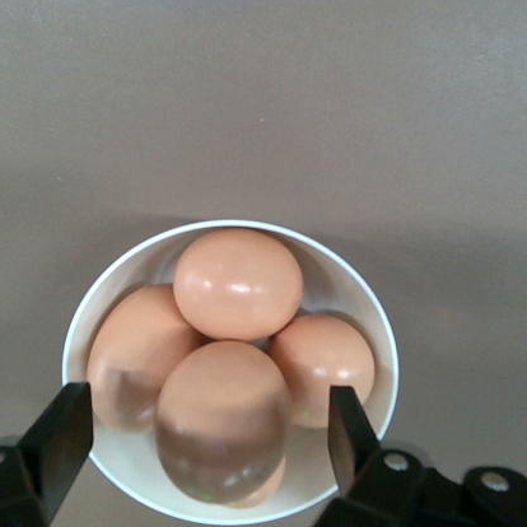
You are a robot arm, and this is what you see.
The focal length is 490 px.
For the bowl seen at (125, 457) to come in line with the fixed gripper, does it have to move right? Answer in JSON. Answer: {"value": true}
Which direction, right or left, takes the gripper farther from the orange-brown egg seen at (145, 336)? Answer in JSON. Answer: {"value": "right"}
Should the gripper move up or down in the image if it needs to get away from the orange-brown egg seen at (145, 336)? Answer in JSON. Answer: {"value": "down"}
